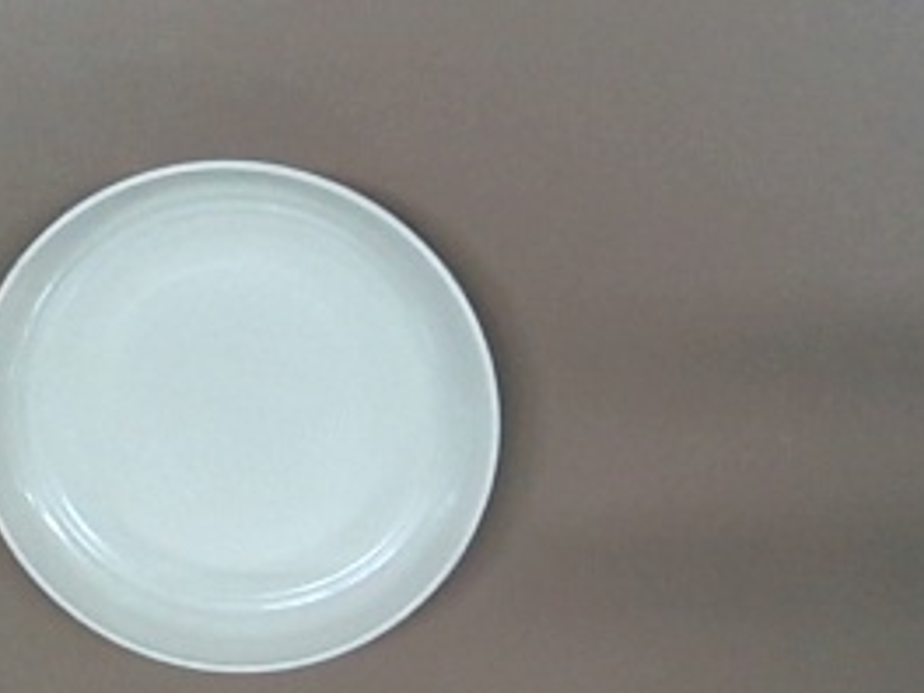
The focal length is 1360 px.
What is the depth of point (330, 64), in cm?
49.9
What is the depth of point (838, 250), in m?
0.52
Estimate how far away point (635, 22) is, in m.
0.49
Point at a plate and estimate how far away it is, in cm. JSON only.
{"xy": [229, 379], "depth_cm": 52.6}
